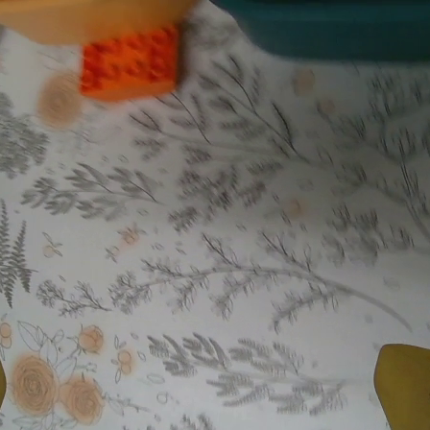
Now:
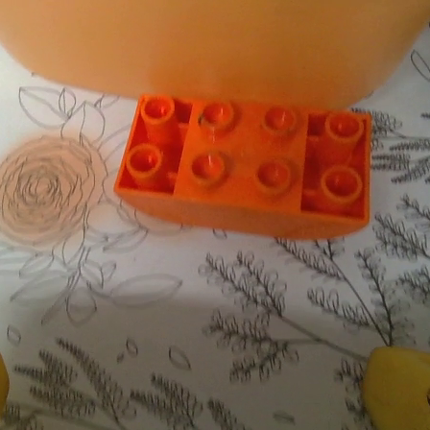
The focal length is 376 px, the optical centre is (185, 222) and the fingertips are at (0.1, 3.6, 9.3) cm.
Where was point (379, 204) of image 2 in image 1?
[197, 65]
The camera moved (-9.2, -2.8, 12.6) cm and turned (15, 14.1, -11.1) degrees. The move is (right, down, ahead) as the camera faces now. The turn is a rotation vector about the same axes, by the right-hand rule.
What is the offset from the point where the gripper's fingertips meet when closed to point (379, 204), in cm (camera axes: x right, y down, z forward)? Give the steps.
In image 1: (197, 65)
Lens distortion: small
With the camera's turn undone = (197, 65) rotated by (-15, -14.1, 11.1) degrees = (125, 166)
Parallax in x = 125 − 379 = -254 px
Pixels from centre = 125 − 185 = -60 px
Depth = (focal length × move right − pixels from centre × move ahead) ÷ parallax = (376 × (-9.2) − (-60) × 12.6) ÷ (-254) = (-3459.2 − (-756)) ÷ (-254) = -2703.2 ÷ (-254) = 10.6 cm
Right of the camera = (x − centre x) × depth ÷ focal length = (379 − 185) × 10.6 ÷ 376 = 5.5 cm
Down from the camera = (y − centre y) × depth ÷ focal length = (204 − 222) × 10.6 ÷ 376 = -0.5 cm
Offset = (right, down, depth) − fingertips = (5.5, -0.5, 10.6) − (0.1, 3.6, 9.3) = (5.4, -4.1, 1.3) cm
If I closed now, would that point be between the fingertips? no
